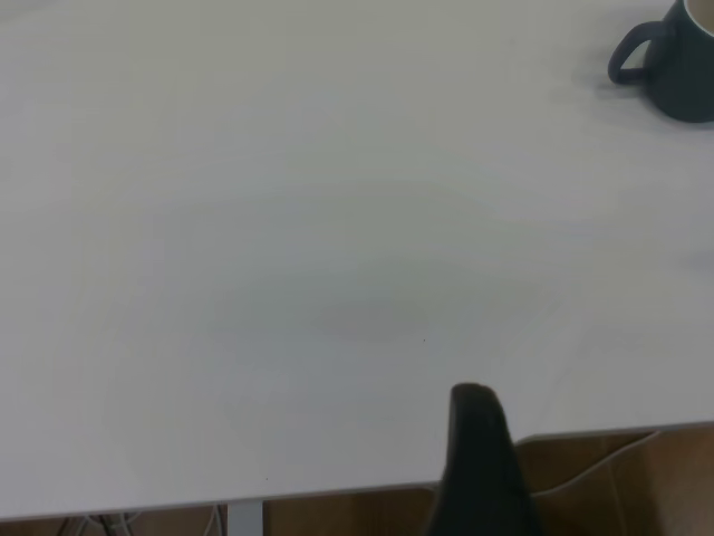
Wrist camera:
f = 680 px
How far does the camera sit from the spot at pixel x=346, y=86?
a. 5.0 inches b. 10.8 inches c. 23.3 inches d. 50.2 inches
c.
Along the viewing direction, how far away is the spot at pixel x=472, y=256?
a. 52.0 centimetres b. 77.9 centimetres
a.
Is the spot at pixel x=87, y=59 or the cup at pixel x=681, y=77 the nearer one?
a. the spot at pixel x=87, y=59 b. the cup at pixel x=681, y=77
b.
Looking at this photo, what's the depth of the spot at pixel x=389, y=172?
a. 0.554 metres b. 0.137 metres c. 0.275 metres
a.
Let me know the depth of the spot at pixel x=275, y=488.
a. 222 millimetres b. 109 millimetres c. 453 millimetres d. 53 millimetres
c.
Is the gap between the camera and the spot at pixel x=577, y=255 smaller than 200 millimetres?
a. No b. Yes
a.
